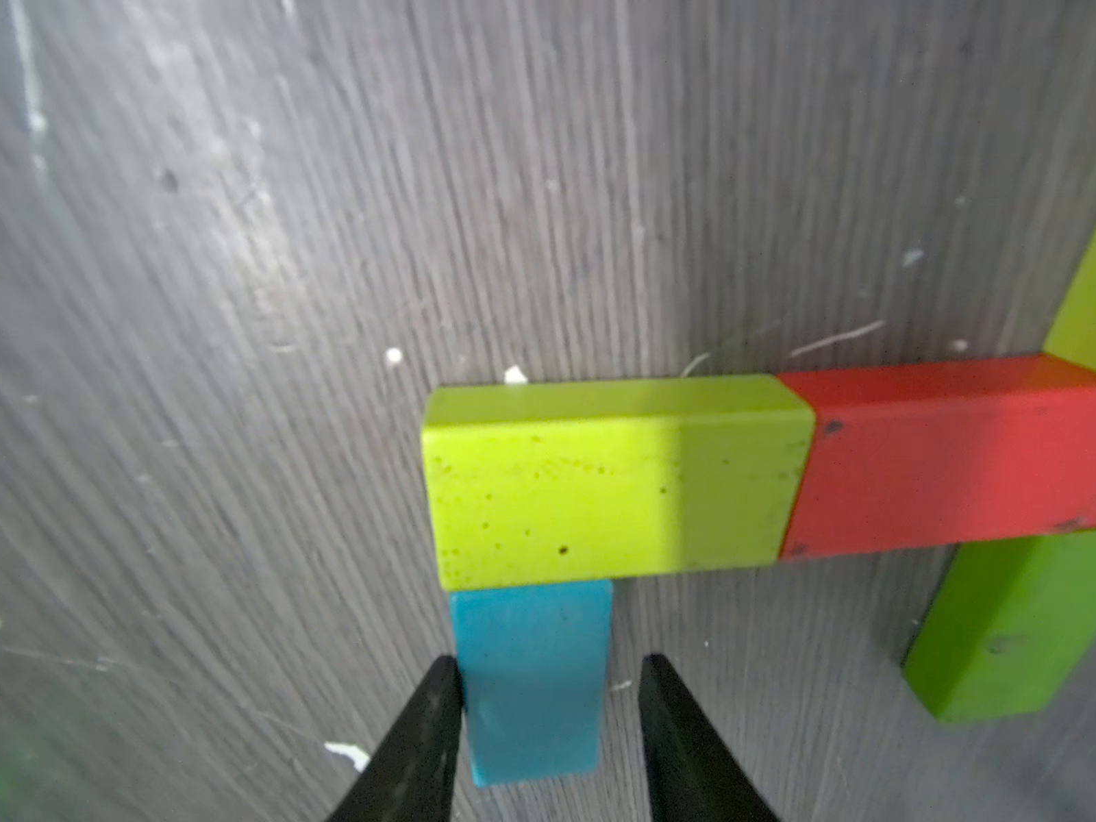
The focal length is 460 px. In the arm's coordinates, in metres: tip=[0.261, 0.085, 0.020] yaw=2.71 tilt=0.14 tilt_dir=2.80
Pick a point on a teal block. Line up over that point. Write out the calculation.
Teal block: at (530, 683)
Where the gripper would land: (561, 677)
Offset right in the image: about -0.007 m
Offset up in the image: about 0.006 m
Image right, in the arm's axes = (cos(yaw), sin(yaw)) = (cos(2.71), sin(2.71)) = (-0.908, 0.418)
Image up, in the arm's axes = (-sin(yaw), cos(yaw)) = (-0.418, -0.908)
Move = offset right * image right + offset up * image up = -0.007 * (-0.908, 0.418) + 0.006 * (-0.418, -0.908) = (0.004, -0.008) m
New position = tip + move = (0.261, 0.085) + (0.004, -0.008) = (0.265, 0.077) m
Length of the move = sqrt(0.004^2 + (-0.008)^2) = 0.009 m
Lined up before the move (within 0.02 m)? 0.009 < 0.02, so yes
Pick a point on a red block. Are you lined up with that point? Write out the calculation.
Red block: at (992, 456)
Where the gripper would land: (561, 677)
Offset right in the image: about 0.070 m
Offset up in the image: about 0.049 m
Image right, in the arm's axes = (cos(yaw), sin(yaw)) = (cos(2.71), sin(2.71)) = (-0.908, 0.418)
Image up, in the arm's axes = (-sin(yaw), cos(yaw)) = (-0.418, -0.908)
Move = offset right * image right + offset up * image up = 0.070 * (-0.908, 0.418) + 0.049 * (-0.418, -0.908) = (-0.084, -0.015) m
New position = tip + move = (0.261, 0.085) + (-0.084, -0.015) = (0.177, 0.070) m
Length of the move = sqrt((-0.084)^2 + (-0.015)^2) = 0.085 m
Lined up (within 0.02 m)? 0.085 >= 0.02, so no
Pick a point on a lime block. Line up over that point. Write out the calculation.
Lime block: at (609, 477)
Where the gripper would land: (561, 677)
Offset right in the image: about 0.006 m
Offset up in the image: about 0.049 m
Image right, in the arm's axes = (cos(yaw), sin(yaw)) = (cos(2.71), sin(2.71)) = (-0.908, 0.418)
Image up, in the arm's axes = (-sin(yaw), cos(yaw)) = (-0.418, -0.908)
Move = offset right * image right + offset up * image up = 0.006 * (-0.908, 0.418) + 0.049 * (-0.418, -0.908) = (-0.026, -0.042) m
New position = tip + move = (0.261, 0.085) + (-0.026, -0.042) = (0.235, 0.043) m
Length of the move = sqrt((-0.026)^2 + (-0.042)^2) = 0.049 m
Lined up before the move (within 0.02 m)? 0.049 >= 0.02, so no
